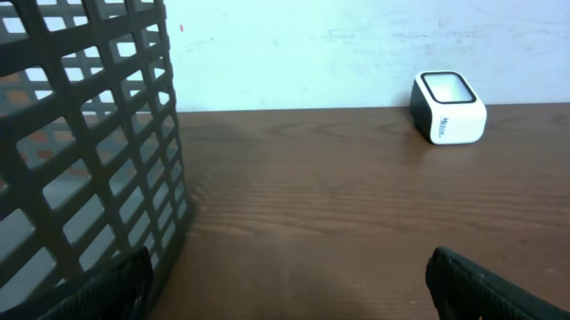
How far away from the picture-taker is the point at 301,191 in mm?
385

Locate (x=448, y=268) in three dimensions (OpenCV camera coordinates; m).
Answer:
(0.048, 0.032, 0.085)

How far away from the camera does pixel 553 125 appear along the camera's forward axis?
521 millimetres

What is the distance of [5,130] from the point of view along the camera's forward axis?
0.11 m

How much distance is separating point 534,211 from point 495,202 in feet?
0.13

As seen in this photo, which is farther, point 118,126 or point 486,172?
point 486,172

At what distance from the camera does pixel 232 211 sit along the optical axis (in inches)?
14.07

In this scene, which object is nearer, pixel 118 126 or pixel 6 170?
pixel 6 170

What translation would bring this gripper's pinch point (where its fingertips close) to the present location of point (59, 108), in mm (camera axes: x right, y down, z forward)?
(-101, -57, 32)

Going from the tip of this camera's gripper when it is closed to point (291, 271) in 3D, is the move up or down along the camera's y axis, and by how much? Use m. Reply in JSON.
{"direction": "down", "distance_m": 0.075}

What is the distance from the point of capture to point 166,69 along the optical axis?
0.22 m

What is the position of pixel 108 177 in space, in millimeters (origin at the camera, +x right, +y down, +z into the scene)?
(-101, 9, 162)

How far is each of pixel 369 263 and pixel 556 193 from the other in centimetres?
28.2

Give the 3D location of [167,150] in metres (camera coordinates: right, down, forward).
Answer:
(-0.100, -0.009, 0.242)

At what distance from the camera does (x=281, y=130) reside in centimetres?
53.2

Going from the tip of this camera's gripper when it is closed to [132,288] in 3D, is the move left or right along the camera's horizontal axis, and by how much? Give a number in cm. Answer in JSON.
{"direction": "left", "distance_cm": 4.6}

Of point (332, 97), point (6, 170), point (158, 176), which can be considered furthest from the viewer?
point (332, 97)

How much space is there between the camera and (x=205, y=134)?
52.6cm

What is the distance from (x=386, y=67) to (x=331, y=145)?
0.687 feet

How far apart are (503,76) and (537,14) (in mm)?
112

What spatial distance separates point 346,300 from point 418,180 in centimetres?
21.5

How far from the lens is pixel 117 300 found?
8.0 cm

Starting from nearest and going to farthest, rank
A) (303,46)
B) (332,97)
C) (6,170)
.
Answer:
(6,170) → (303,46) → (332,97)

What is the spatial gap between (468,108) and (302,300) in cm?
37.8

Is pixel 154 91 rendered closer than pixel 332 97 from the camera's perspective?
Yes

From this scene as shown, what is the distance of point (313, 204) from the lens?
364mm

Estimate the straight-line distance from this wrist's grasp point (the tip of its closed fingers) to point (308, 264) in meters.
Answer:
0.21
